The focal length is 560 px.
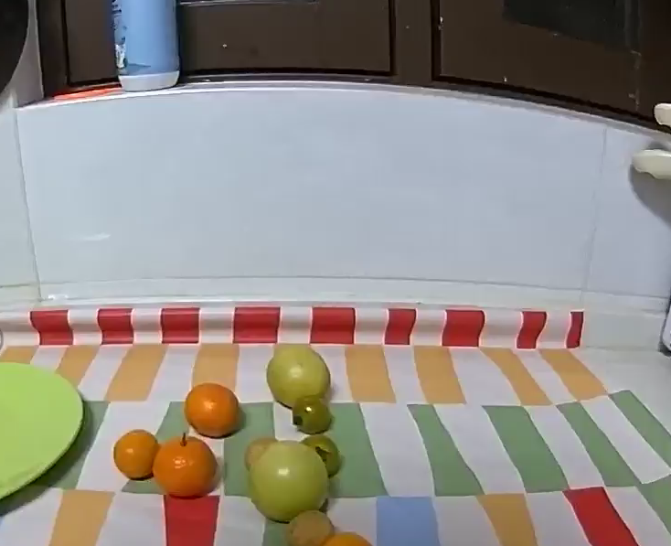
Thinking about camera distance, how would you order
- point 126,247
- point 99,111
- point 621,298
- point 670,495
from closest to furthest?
1. point 670,495
2. point 99,111
3. point 126,247
4. point 621,298

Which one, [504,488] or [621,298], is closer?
[504,488]

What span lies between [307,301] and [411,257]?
11.4 centimetres

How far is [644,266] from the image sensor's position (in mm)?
599

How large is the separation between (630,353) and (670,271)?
0.115 m

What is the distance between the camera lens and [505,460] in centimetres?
39.4

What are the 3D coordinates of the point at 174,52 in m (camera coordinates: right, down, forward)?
(-0.142, -0.218, 0.500)

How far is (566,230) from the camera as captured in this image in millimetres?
575

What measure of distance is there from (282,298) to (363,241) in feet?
0.320

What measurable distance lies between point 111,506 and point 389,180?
1.247 ft

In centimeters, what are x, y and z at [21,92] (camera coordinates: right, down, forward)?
(-29.5, -19.5, 47.9)

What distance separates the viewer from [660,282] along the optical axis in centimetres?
60.9

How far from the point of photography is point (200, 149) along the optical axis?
0.510 m

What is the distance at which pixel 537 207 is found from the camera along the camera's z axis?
0.564 meters

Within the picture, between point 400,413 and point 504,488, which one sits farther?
point 400,413

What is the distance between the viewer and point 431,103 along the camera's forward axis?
0.521m

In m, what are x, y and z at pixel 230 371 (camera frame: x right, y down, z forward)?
(-0.093, 0.088, 0.492)

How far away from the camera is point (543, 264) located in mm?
586

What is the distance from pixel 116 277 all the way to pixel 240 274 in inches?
4.97

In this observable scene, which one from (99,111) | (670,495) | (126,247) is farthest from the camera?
(126,247)

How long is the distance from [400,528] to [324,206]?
315 mm

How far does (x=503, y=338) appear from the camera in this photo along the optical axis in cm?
57.7

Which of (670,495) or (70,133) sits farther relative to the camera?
(70,133)
